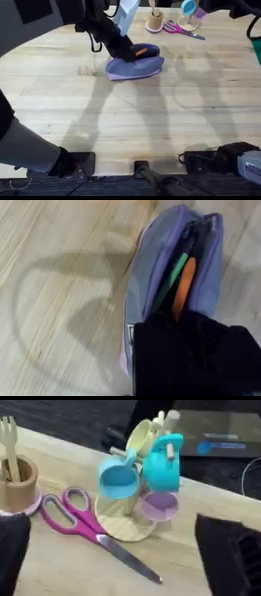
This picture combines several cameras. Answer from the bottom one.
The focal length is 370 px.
The spot at pixel (211, 417) sits 72.9 inches from the camera.
The distance from the camera to the wooden cup near (11, 484) is 17.8 inches.
As the crow flies, the wooden cup near (11, 484) to the spot at pixel (41, 530) is 3.4 inches.
The segment joining the spot at pixel (251, 496) and the spot at pixel (72, 551) has a length of 56.0 inches.
